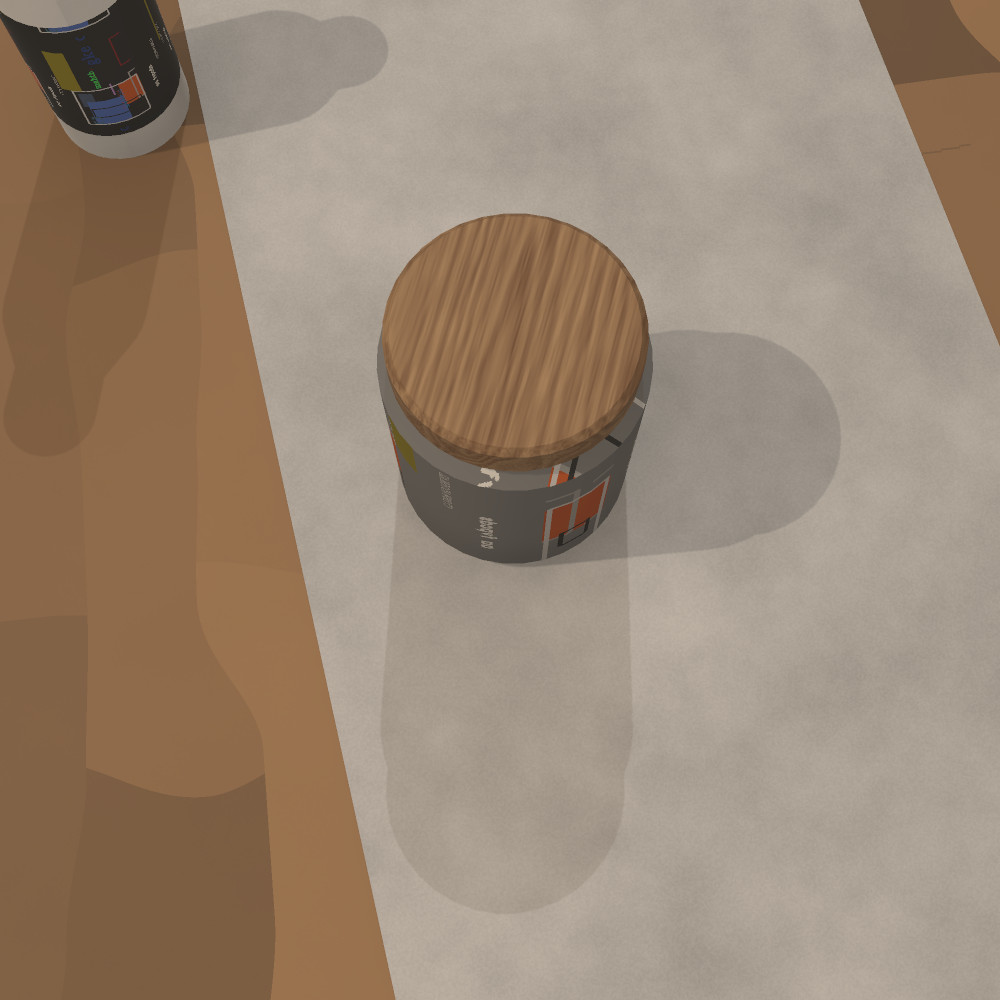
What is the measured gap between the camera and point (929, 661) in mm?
418

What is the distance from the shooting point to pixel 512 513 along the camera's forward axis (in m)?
0.367

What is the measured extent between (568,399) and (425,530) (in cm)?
11.3

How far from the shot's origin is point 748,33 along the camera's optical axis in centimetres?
49.0

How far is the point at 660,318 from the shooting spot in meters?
0.455

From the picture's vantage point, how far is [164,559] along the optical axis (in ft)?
1.409

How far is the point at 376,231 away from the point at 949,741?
0.263 m

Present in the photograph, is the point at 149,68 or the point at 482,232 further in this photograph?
the point at 149,68

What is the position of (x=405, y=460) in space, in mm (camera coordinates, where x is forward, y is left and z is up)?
(373, 27, 11)

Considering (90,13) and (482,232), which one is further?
(90,13)

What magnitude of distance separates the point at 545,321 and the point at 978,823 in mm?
213

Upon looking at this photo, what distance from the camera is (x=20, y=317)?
0.456m

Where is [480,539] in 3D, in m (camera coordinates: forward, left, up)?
(0.399, 0.006, -0.012)

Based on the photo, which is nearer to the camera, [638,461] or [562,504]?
[562,504]

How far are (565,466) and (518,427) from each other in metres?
0.022

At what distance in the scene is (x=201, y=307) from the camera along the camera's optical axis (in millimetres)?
457

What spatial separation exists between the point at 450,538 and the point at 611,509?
5.5 cm

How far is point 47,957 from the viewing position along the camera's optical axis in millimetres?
392

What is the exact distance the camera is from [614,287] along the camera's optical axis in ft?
1.124

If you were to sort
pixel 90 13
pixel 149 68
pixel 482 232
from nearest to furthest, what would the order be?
pixel 482 232
pixel 90 13
pixel 149 68

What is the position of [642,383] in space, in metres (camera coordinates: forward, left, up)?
(0.353, -0.039, 0.032)

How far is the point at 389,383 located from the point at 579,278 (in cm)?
5.9

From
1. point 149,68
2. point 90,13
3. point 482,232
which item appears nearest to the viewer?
point 482,232
